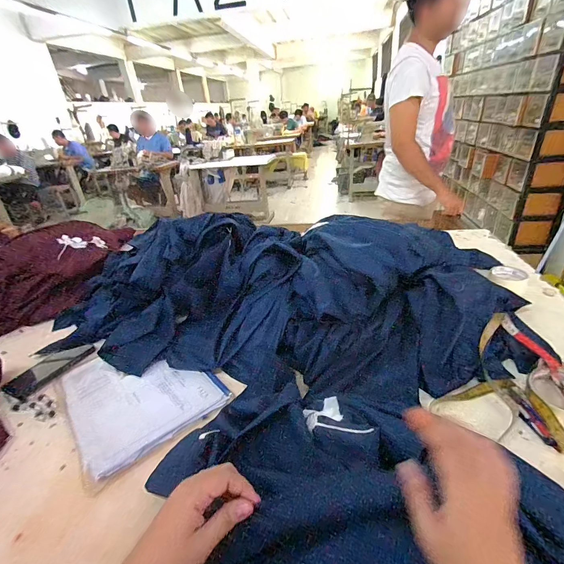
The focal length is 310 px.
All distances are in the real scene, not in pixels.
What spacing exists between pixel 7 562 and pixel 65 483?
0.092 metres

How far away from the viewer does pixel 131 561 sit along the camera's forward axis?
0.884 ft

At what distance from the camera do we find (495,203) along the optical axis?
2116 millimetres

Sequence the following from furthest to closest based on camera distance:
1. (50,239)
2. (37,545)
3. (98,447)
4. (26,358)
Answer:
1. (50,239)
2. (26,358)
3. (98,447)
4. (37,545)

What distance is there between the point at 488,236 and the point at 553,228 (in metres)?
1.148

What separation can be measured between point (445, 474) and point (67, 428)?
0.595 metres

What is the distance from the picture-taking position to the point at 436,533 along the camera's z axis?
0.814 ft

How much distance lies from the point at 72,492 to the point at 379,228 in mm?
766

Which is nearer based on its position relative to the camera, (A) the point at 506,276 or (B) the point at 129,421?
(B) the point at 129,421

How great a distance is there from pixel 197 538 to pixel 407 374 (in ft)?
1.320

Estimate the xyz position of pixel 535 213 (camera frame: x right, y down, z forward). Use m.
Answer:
(1.503, -0.405, 1.824)

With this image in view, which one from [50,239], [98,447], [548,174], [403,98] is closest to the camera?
[98,447]

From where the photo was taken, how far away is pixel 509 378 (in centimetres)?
53.2

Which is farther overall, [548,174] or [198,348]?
[548,174]

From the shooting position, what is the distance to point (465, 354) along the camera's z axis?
54.7 cm

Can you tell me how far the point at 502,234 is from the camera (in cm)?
200.9

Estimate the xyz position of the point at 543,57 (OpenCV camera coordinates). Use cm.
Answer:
(138.8, -119.4, 162.3)

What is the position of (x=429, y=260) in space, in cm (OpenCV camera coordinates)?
(33.6, -5.0, 70.3)

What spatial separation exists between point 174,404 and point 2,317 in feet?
2.055

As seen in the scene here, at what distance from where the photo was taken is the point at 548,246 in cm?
181.1

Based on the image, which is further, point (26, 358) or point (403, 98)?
point (403, 98)

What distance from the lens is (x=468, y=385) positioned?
1.786ft

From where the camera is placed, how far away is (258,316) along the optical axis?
2.173 ft
